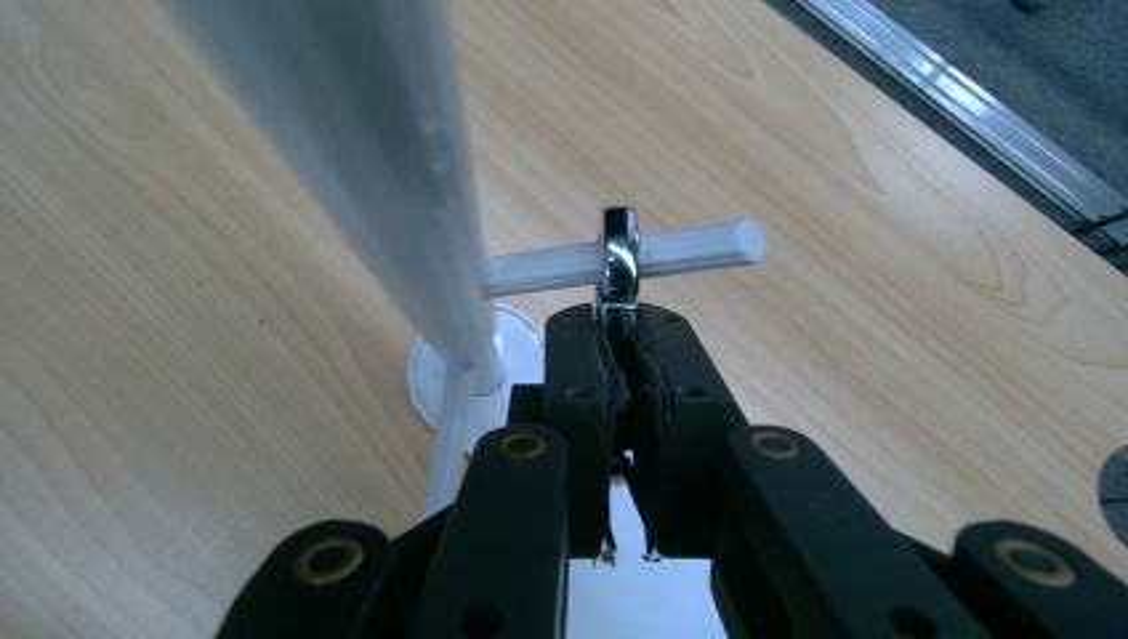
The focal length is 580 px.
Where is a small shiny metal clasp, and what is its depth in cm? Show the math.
Pixel: (615, 291)
Opposite edges: (616, 309), (625, 208)
Size in pixels = sqrt((625 - 616)^2 + (309 - 208)^2) = 101 px
Real size: about 1.9 cm
Depth = focal length * real size / size in pixels = 580 * 1.9 / 101 = 10.9 cm
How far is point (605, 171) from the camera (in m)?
0.272
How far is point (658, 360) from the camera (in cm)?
8.8
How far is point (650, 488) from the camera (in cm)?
8.2
